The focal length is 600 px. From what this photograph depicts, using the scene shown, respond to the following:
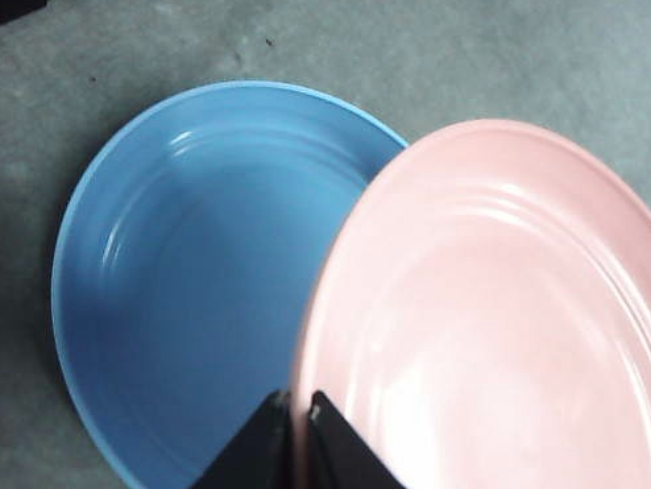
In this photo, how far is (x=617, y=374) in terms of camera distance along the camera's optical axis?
200 millimetres

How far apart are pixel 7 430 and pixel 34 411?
0.035 feet

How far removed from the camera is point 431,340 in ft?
0.522

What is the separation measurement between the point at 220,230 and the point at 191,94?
59 millimetres

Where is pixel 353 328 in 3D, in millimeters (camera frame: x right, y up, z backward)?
(7, -20, -143)

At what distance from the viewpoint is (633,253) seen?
0.208m

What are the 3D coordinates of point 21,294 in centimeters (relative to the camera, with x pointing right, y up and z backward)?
(-11.7, -1.9, -22.5)

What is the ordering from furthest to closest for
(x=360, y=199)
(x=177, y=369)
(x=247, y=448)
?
(x=177, y=369)
(x=360, y=199)
(x=247, y=448)

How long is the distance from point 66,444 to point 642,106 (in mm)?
457

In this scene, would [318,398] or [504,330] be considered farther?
[504,330]

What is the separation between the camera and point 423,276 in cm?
16.2

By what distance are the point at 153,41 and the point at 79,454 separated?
190mm

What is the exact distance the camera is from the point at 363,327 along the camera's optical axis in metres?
0.146

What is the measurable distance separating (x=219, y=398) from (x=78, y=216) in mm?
92

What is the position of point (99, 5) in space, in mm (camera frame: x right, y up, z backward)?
(-106, 112, -282)

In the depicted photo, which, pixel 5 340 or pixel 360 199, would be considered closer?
pixel 360 199

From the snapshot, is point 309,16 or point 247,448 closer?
point 247,448

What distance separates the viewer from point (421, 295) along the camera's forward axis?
16.1 cm

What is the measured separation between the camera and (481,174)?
0.584 ft

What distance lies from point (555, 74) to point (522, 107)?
0.168ft

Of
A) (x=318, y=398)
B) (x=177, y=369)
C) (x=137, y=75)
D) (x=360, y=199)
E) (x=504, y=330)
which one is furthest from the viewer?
(x=137, y=75)

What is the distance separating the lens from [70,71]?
0.866 ft

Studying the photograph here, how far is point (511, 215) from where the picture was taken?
18.6 cm
